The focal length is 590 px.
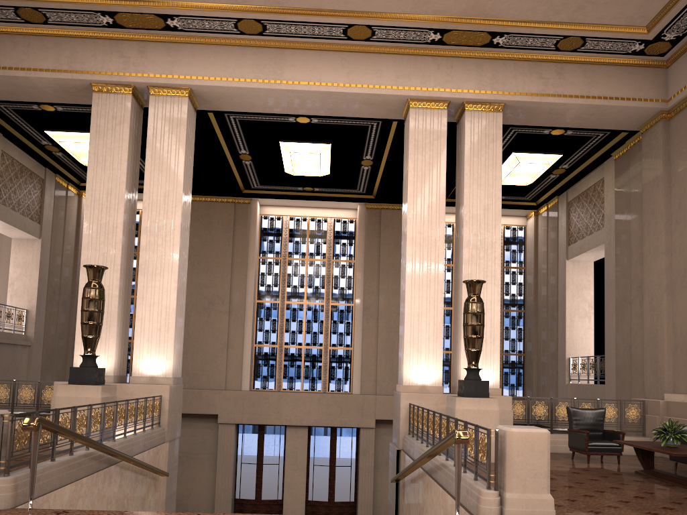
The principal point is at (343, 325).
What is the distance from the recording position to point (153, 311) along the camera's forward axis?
10435mm

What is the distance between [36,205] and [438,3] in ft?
36.2

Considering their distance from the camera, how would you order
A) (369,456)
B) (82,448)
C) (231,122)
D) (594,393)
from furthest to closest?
(369,456), (594,393), (231,122), (82,448)

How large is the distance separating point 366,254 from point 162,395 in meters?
9.01

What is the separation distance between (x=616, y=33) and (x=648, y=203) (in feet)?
10.4

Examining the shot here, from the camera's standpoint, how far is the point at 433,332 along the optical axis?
10588mm

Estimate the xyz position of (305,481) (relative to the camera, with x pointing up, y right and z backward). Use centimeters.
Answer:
(-443, -107, -1672)

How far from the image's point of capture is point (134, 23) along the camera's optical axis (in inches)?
407

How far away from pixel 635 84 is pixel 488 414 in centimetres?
694

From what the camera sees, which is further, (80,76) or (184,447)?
(184,447)

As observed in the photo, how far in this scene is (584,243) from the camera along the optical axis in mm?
14695

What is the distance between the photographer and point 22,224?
14339mm

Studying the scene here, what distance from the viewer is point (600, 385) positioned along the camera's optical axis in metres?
13.6

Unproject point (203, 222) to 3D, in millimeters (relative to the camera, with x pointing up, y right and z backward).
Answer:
(3027, -4108, -17359)

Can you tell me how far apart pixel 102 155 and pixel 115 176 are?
1.48ft

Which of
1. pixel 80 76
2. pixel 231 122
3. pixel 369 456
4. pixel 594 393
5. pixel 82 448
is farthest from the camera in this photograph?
pixel 369 456

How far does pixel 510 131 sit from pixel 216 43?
619 cm

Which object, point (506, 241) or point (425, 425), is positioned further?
point (506, 241)

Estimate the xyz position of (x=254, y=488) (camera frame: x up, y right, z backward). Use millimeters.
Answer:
(-4677, -2546, -16932)

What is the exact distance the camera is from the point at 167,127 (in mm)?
10720

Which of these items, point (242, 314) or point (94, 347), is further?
point (242, 314)

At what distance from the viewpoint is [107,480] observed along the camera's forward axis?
286 inches

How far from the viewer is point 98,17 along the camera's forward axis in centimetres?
1019
